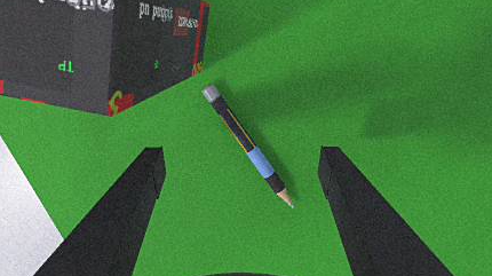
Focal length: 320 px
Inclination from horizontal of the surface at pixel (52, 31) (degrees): 0 deg
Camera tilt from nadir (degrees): 18 deg
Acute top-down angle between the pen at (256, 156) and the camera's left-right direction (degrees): 55 deg
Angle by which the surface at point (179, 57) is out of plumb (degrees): 0 deg
